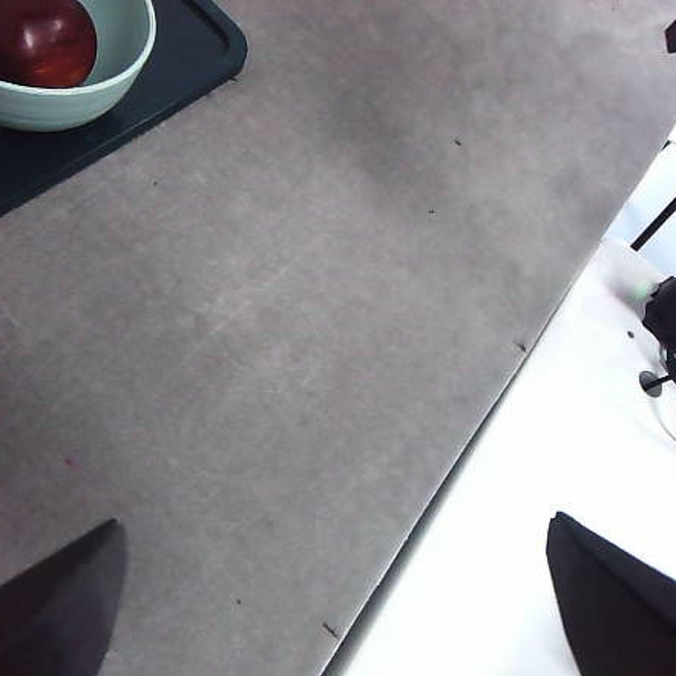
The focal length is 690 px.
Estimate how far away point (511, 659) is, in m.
0.356
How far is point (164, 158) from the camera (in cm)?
39.2
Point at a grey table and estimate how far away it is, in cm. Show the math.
Position in the image: (299, 339)
Endpoints: (50, 190), (457, 452)
Size in the image = √((457 − 50)² + (452 − 190)²) = 484 px
Real size ≈ 25.7 cm
Depth = focal length × real size / size in the image = 690 × 25.7 / 484 = 36.6 cm
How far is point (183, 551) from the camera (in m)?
0.311
